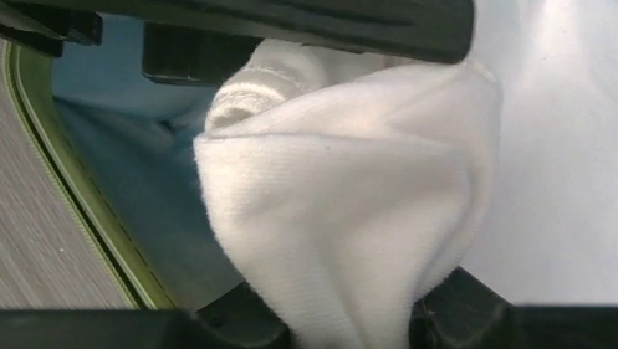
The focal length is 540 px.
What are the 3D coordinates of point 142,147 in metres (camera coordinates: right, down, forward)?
(-0.082, -0.014, 0.280)

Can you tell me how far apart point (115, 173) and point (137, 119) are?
49 millimetres

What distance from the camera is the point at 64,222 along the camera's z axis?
0.341m

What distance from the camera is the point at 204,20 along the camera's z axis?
0.283 feet

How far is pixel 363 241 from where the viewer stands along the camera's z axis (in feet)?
0.291

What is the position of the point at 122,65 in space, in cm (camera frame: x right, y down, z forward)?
(-8.5, -5.1, 26.0)

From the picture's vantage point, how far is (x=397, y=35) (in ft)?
0.296

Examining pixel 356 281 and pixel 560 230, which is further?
pixel 560 230

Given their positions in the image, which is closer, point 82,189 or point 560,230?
point 560,230

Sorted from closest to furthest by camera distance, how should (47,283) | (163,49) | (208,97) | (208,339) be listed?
(208,339) < (163,49) < (208,97) < (47,283)

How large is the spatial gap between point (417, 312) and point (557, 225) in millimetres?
125

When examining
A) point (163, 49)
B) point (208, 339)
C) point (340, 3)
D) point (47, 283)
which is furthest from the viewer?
point (47, 283)

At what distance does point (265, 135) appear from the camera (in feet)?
0.282

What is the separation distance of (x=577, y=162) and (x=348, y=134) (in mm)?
135

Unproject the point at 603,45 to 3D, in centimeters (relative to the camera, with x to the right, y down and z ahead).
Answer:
(11.4, -5.0, 19.4)

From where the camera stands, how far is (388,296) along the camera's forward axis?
88 millimetres

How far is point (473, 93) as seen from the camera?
0.099 m

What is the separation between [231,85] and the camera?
99 mm

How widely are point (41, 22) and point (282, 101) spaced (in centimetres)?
5.4

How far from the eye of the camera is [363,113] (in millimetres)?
90

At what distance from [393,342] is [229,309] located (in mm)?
27

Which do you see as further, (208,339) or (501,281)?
(501,281)
